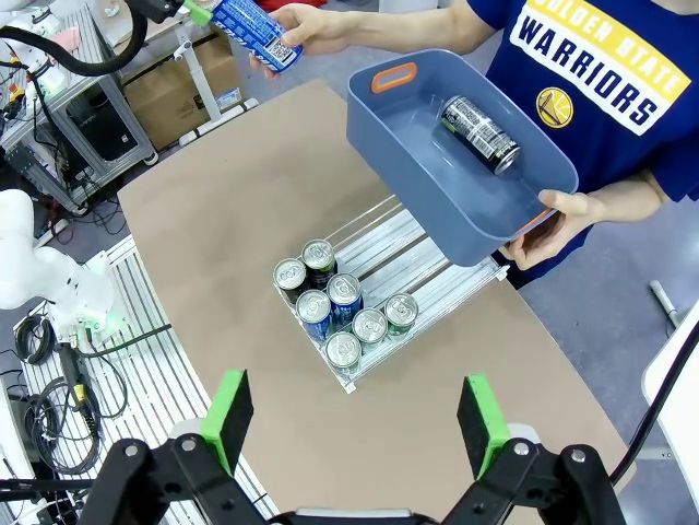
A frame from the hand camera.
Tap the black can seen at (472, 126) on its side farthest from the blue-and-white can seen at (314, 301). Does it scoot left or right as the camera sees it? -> left
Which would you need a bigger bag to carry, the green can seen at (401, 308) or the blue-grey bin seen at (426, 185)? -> the blue-grey bin
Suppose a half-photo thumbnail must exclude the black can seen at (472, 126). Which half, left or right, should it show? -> left
